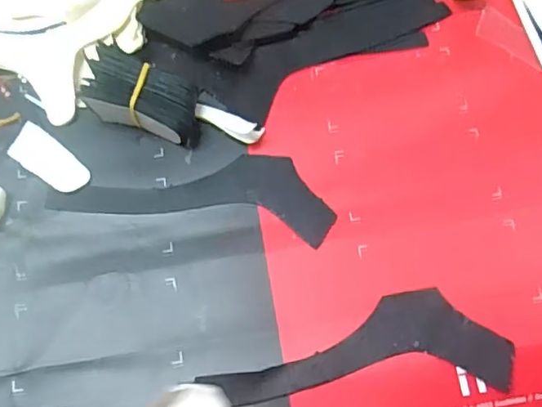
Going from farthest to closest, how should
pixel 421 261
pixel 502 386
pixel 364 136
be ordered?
pixel 364 136, pixel 421 261, pixel 502 386

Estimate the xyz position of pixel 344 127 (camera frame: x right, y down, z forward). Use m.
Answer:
(0.052, -0.054, 0.389)

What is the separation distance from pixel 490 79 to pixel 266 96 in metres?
0.163

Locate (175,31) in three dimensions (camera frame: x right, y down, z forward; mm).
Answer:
(-71, -127, 408)

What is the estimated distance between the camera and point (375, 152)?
383 millimetres

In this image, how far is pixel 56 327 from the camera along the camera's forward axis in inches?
13.32

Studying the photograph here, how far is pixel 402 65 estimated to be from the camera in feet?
1.335

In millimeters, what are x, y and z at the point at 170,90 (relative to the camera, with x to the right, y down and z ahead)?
(-67, -76, 369)

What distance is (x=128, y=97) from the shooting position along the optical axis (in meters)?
0.362

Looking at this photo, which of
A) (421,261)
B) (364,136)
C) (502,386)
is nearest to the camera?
(502,386)

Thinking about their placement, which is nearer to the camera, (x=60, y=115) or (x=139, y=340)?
(x=139, y=340)

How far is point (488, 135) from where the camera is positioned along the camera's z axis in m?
0.382

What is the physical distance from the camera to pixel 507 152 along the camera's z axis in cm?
37.5

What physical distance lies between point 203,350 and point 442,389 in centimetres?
13.9

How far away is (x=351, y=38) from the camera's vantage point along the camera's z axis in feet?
1.354

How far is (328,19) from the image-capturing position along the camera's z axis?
1.363 ft

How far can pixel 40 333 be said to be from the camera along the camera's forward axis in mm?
337

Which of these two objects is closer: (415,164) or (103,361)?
(103,361)

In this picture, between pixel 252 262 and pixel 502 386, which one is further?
pixel 252 262

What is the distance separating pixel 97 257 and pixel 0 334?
2.85 inches

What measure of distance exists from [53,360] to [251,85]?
225 millimetres

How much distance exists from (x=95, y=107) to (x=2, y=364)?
0.177 m

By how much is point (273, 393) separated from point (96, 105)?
227 millimetres
